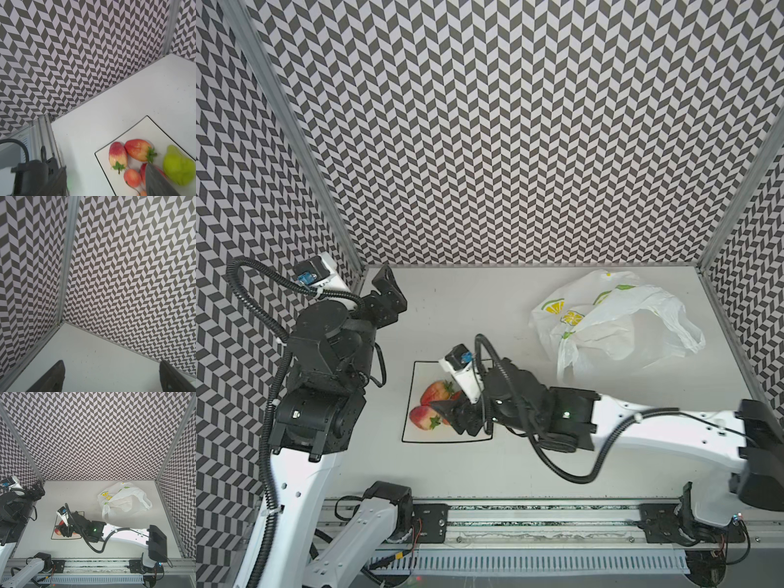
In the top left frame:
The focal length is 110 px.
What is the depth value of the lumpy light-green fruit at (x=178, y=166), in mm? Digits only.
259
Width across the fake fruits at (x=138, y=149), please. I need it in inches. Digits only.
2.2
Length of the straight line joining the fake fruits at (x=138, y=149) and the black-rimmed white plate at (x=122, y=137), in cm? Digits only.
7.2
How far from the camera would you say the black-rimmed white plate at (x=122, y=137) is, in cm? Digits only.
38.4
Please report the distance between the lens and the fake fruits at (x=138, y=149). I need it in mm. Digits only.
321
